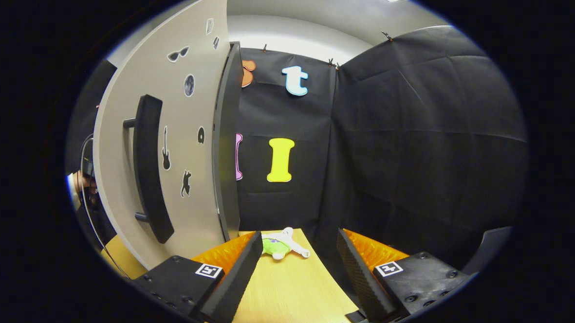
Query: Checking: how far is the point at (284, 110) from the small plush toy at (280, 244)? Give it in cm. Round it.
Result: My estimate is 78cm.
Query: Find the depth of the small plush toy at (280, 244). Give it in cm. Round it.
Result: It's roughly 55cm from the lens.
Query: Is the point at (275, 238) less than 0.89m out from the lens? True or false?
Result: true
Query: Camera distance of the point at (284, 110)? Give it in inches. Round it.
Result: I'd say 34in.
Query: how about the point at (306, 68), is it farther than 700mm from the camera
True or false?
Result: true
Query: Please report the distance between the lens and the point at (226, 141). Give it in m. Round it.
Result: 0.46m from the camera.
